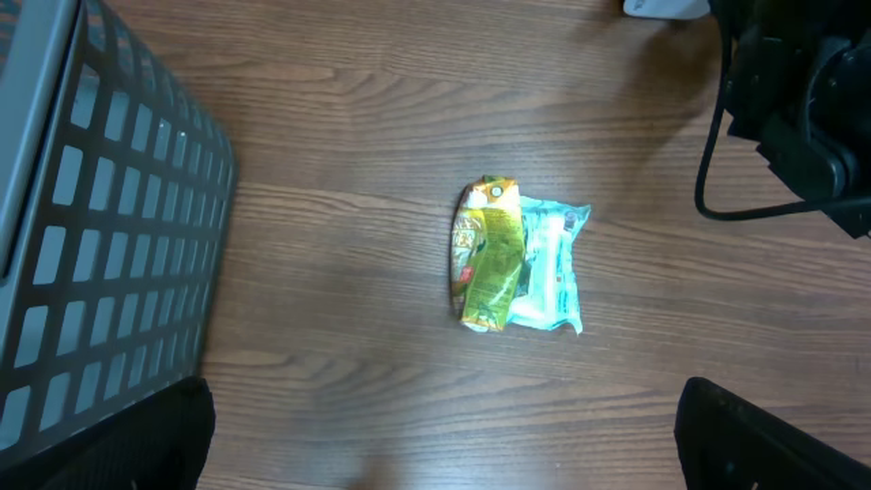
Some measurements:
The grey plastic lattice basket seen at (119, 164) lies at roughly 229 millimetres from the camera.
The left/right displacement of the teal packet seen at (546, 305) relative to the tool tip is 99 millimetres to the right.
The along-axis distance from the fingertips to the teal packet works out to 266 millimetres.
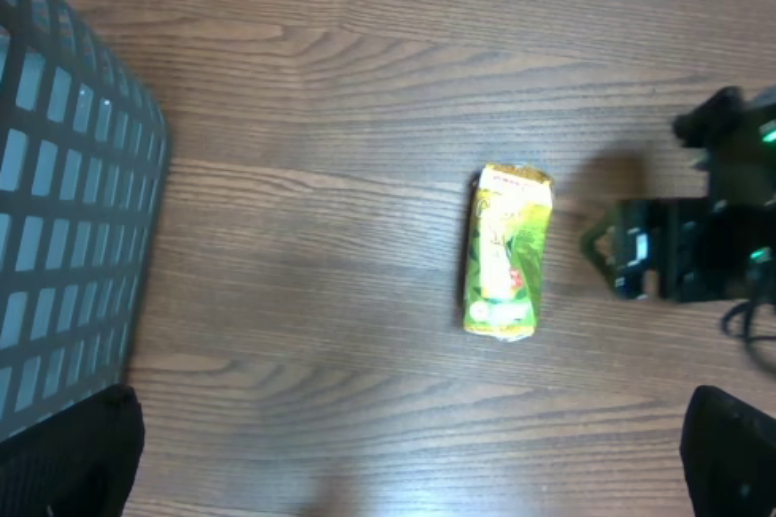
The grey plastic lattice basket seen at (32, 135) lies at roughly 229 millimetres from the camera.
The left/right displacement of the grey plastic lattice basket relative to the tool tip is 166 millimetres to the left.
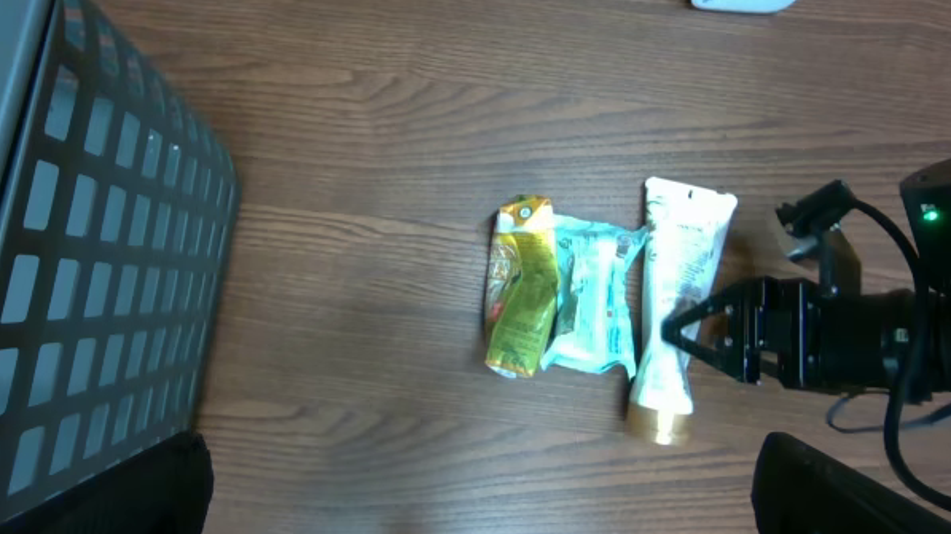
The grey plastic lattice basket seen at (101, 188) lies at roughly 229 millimetres from the camera.
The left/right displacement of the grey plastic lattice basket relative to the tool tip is 166 millimetres to the left.
